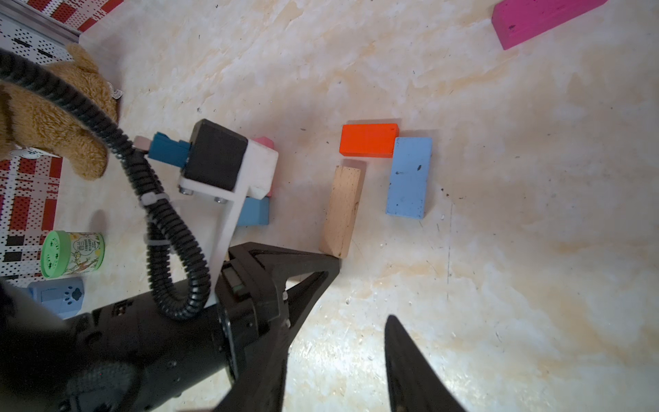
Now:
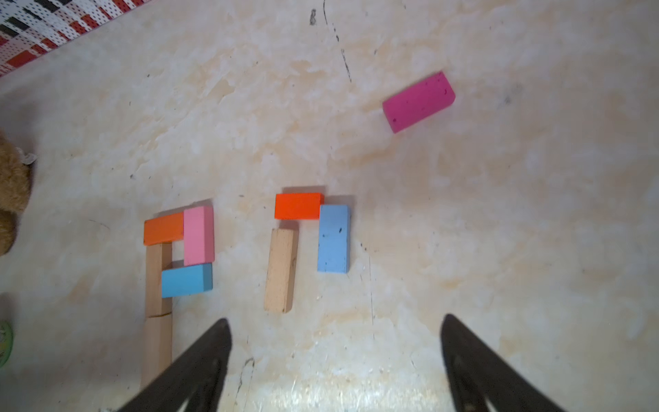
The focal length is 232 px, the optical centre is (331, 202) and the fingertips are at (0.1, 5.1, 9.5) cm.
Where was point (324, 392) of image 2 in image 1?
[380, 346]
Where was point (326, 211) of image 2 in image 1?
[402, 145]
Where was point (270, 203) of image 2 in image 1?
[335, 137]
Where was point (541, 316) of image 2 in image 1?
out of view
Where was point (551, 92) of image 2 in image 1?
out of view
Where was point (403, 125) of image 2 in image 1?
[522, 36]
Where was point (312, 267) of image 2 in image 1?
[378, 210]
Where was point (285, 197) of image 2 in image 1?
[353, 129]
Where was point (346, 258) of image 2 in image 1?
[423, 201]
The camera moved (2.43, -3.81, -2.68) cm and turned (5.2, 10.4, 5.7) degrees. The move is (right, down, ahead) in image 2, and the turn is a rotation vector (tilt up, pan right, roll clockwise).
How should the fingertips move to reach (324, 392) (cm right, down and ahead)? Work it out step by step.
Match in image 1: (380, 346)
Lens distortion: small
Without the rotation = (380, 346) rotated by (-5.2, -10.4, -5.7) degrees = (354, 369)
Shift in x = 354 - 324 = 30 px
Pixels from centre = 354 - 331 = 23 px
Depth = (focal length * move right - pixels from centre * move ahead) / shift = (232 * 2.43 - 23 * (-2.68)) / 30 = (563.76 - (-61.64)) / 30 = 625.4 / 30 = 20.8 cm
Right of the camera ~ -0.6 cm
Down from the camera ~ 15.9 cm
Offset = (right, down, depth) - fingertips = (-0.6, 15.9, 20.8) - (0.1, 5.1, 9.5) = (-0.7, 10.8, 11.3) cm
If I closed now, would that point be between the fingertips? no
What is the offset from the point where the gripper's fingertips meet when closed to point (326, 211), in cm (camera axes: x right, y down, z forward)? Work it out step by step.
Match in image 1: (402, 145)
Lens distortion: small, but non-square pixels can throw off triangulation
Depth ~ 22.7 cm
Right of the camera = (x - centre x) * depth / focal length = (326 - 331) * 22.7 / 232 = -0.5 cm
Down from the camera = (y - centre y) * depth / focal length = (211 - 202) * 22.7 / 232 = 0.9 cm
Offset = (right, down, depth) - fingertips = (-0.5, 0.9, 22.7) - (0.1, 5.1, 9.5) = (-0.6, -4.2, 13.2) cm
If I closed now, would that point be between the fingertips? no
